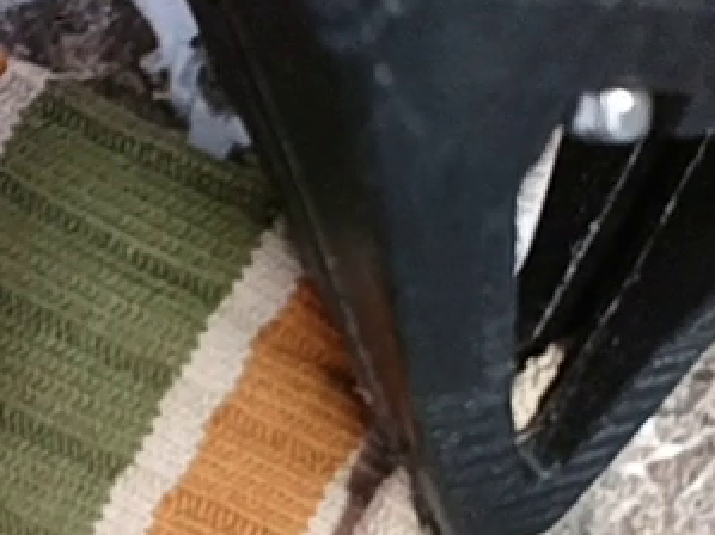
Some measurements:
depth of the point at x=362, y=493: 95 mm
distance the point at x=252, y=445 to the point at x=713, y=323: 52 mm
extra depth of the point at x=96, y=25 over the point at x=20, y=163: 22 mm
